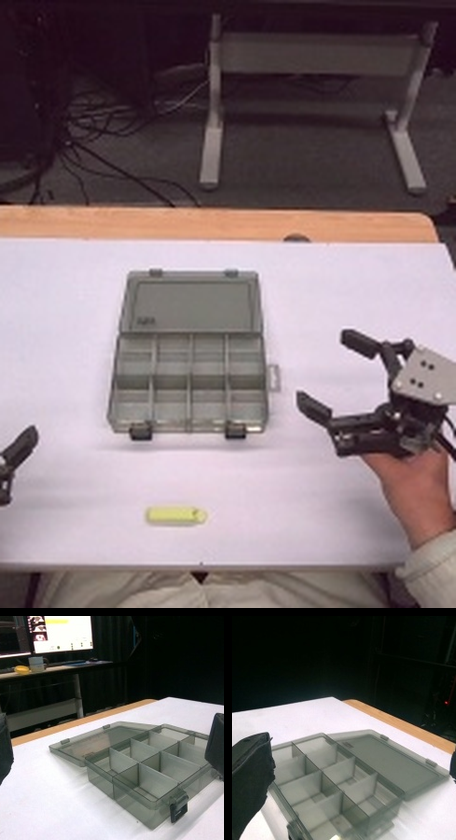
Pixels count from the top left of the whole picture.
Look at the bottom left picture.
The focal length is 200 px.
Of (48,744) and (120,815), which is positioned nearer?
(120,815)

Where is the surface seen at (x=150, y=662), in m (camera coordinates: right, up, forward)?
(0.237, 0.409, 1.278)

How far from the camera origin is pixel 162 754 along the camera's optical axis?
1.020 ft

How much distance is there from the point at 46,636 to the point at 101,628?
2.580 feet

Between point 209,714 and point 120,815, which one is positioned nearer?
point 120,815

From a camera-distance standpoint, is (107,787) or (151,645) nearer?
(107,787)

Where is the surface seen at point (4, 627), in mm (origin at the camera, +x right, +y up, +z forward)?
(-777, 725, 1380)

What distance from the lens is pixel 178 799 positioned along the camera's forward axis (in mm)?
229

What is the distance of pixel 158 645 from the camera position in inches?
47.57

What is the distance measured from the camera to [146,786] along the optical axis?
0.285 meters

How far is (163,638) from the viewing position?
1.159 metres

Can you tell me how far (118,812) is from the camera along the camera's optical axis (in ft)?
0.832

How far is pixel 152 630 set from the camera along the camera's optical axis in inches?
48.31

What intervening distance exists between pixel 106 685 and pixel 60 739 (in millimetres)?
1879

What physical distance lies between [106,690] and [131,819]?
211.8 cm

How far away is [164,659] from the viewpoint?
118.5 centimetres

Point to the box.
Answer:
[149,765]

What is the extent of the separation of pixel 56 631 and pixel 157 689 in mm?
877
